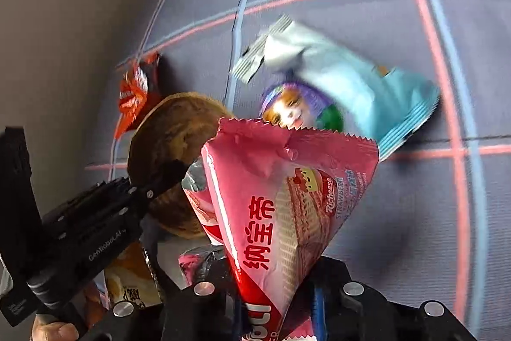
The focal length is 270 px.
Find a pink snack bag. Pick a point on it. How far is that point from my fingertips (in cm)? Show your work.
Where the fingertips would meet: at (280, 246), depth ≈ 12.9 cm
Pink snack bag: at (283, 189), depth ≈ 7.9 cm
Ahead = object depth − fingertip depth = 7.9 − 12.9 = -5.0 cm
Right of the fingertips ≈ 0.1 cm
Down from the fingertips ≈ -3.2 cm
Distance = √(ahead² + right² + down²) = √((-5.0)² + 0.1² + (-3.2)²) = 5.9 cm
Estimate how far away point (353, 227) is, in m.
0.151
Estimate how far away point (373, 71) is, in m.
0.127
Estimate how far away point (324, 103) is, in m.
0.165
